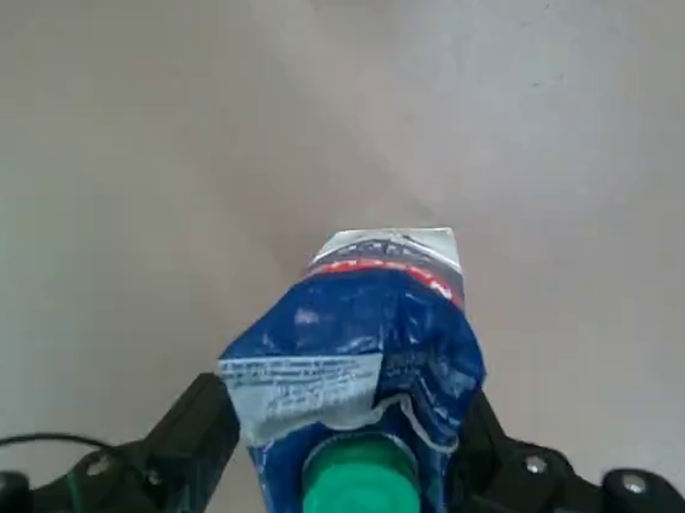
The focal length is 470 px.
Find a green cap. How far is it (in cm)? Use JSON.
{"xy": [360, 480], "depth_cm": 11.6}
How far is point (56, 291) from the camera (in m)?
0.323
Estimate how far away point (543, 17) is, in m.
0.277
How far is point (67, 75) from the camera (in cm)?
30.3
